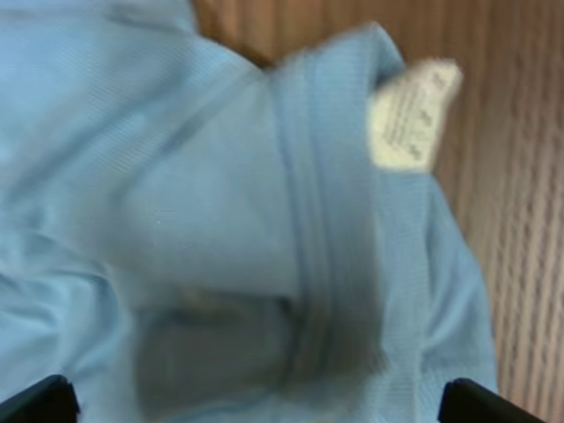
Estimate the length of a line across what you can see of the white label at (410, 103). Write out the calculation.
True span ~ 3.0 cm
Edges: (389, 169), (426, 59)
Apparent span = sqrt((426 - 389)**2 + (169 - 59)**2) = 116 px
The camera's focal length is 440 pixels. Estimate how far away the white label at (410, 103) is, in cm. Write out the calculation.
Depth = focal length * true span / apparent span = 440 * 3.0 / 116 = 11.4 cm
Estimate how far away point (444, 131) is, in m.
0.120
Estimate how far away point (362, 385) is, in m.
0.131
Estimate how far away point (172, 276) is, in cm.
13.1
